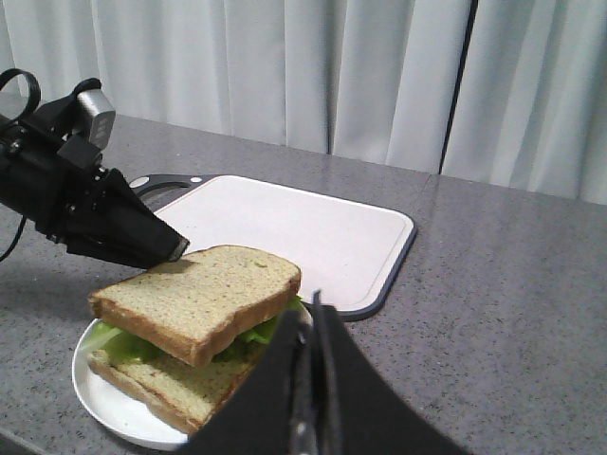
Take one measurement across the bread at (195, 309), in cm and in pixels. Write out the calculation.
True span ≈ 13.5 cm
Edges: (136, 334), (297, 267)
Span in pixels = sqrt((297 - 136)^2 + (334 - 267)^2) = 174 px
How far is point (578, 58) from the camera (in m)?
0.627
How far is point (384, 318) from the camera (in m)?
0.432
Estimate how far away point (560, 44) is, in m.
0.641
